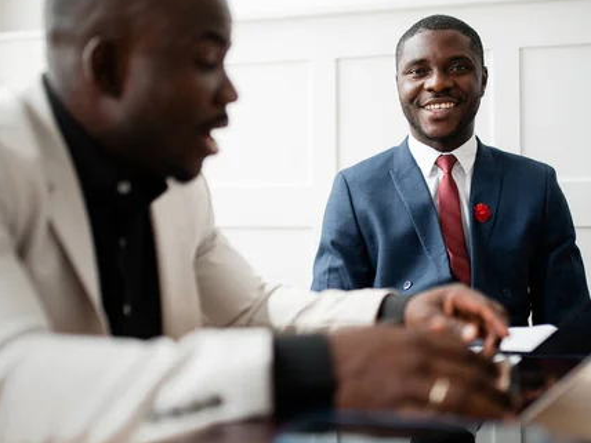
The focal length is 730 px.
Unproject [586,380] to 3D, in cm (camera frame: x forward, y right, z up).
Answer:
(97, 38, -21)

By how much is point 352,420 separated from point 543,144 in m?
2.35

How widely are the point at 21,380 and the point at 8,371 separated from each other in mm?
14

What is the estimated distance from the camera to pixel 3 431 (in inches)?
22.4

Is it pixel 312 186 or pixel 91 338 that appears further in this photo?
pixel 312 186

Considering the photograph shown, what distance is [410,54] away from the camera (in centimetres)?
188

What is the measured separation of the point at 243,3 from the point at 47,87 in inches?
89.8

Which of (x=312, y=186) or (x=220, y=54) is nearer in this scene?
(x=220, y=54)

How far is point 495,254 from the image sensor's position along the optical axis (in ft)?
5.51

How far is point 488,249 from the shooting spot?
5.52 feet

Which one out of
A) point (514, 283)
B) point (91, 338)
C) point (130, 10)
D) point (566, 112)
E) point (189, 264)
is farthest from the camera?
point (566, 112)

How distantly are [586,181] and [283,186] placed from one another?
3.71 feet

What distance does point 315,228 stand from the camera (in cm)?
291

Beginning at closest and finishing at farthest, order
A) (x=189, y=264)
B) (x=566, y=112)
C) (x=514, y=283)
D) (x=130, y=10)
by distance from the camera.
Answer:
(x=130, y=10), (x=189, y=264), (x=514, y=283), (x=566, y=112)

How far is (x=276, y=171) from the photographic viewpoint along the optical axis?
9.68 feet

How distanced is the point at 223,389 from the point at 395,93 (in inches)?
91.7

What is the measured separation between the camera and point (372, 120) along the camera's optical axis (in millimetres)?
2815

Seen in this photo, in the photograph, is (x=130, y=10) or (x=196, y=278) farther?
(x=196, y=278)

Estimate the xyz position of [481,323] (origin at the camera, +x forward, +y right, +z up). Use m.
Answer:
(0.93, 0.23, -0.13)

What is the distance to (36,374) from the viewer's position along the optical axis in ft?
1.86

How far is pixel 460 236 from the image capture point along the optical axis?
1717 mm

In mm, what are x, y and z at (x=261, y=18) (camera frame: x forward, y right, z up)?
(2884, -134, 804)

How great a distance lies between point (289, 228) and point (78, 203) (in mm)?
2160
